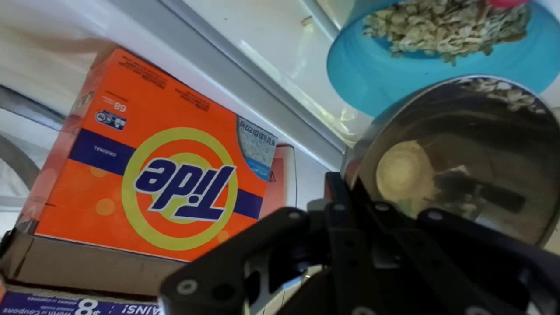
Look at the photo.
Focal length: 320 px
Query: Where in the image do you see a silver bowl, and how far from the camera (in cm)?
Result: column 470, row 136, 17.8 centimetres
